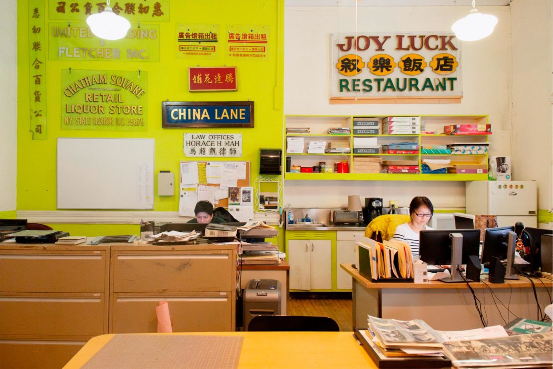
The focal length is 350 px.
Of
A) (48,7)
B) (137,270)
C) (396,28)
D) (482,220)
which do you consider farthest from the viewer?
(396,28)

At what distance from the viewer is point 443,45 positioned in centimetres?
553

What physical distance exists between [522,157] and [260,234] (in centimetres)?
461

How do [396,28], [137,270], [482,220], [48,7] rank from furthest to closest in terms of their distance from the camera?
[396,28] → [48,7] → [482,220] → [137,270]

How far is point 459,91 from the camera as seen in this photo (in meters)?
5.54

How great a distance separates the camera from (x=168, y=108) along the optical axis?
4578mm

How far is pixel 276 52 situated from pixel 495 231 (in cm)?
326

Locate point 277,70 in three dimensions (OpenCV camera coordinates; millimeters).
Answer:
(16, -1485, 4602)

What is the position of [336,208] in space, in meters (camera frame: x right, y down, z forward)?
(0.94, 0.37, 5.57)

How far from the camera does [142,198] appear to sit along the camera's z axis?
4.57 meters

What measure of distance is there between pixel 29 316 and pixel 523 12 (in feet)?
22.8

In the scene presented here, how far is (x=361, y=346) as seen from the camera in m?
1.48

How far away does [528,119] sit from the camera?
517cm

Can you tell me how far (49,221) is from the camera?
454 cm

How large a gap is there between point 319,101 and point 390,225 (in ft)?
8.66

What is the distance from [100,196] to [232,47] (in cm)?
257

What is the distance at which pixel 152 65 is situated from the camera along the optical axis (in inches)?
181

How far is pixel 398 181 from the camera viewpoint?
559 cm

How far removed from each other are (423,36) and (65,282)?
5.70 metres

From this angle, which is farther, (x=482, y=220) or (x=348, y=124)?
(x=348, y=124)

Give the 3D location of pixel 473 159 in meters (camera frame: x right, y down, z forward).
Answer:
(3.01, -0.38, 5.41)

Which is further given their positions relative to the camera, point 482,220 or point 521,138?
point 521,138

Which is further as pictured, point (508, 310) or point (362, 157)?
point (362, 157)
